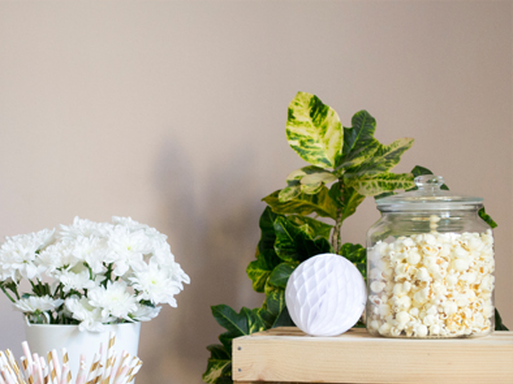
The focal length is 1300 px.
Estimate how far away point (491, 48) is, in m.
2.057
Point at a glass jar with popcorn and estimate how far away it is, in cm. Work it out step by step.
Position in the image: (430, 266)
Edge pixels: (427, 176), (432, 337)
Span in the image = √((432 - 427)² + (337 - 176)²) = 161 px
Real span ≈ 19.7 cm
Depth = focal length · real span / span in the image = 1300 · 19.7 / 161 = 159.1 cm
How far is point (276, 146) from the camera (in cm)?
209.6
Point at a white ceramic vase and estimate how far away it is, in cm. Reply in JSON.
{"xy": [89, 348], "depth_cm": 160.6}
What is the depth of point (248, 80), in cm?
209.8
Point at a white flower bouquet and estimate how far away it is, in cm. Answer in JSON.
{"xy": [87, 272], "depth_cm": 159.3}
